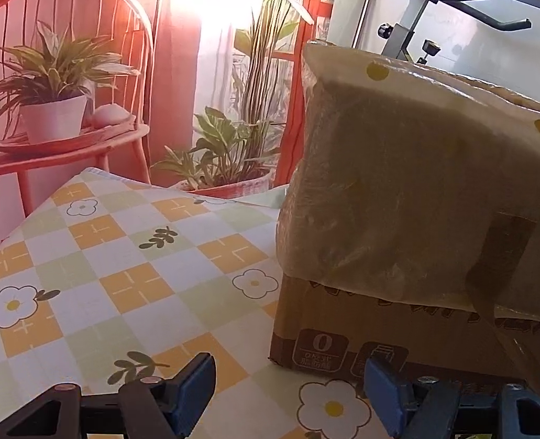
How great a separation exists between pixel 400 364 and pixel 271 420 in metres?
0.10

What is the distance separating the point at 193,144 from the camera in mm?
935

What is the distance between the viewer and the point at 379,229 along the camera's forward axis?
0.658ft

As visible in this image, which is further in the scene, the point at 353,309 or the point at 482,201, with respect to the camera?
the point at 353,309

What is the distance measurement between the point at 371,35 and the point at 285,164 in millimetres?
740

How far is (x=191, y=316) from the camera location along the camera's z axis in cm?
32.2

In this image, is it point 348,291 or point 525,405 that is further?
point 348,291

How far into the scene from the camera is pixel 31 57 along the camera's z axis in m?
0.58

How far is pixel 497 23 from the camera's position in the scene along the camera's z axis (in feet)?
3.24

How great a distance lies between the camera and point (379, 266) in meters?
0.21

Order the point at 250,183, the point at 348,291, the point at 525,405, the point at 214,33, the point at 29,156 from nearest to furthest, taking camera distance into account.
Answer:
1. the point at 525,405
2. the point at 348,291
3. the point at 29,156
4. the point at 214,33
5. the point at 250,183

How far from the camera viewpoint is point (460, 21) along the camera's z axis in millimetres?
1163

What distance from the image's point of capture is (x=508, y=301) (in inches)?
8.11

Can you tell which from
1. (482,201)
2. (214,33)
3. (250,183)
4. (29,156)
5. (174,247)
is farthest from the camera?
(250,183)

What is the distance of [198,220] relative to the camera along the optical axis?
45.2 cm

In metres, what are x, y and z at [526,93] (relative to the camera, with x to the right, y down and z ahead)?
(0.827, -0.445, 1.045)

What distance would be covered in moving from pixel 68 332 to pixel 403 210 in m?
0.27

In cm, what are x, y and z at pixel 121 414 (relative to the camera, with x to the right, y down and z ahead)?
(-3.4, 4.3, 7.7)

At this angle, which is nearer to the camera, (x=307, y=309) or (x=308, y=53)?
(x=308, y=53)

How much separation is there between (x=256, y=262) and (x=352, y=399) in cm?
17.4

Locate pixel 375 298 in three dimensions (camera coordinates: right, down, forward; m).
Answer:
(0.063, 0.046, 0.225)

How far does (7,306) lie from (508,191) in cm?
39.5

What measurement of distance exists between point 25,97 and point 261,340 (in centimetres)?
64.8
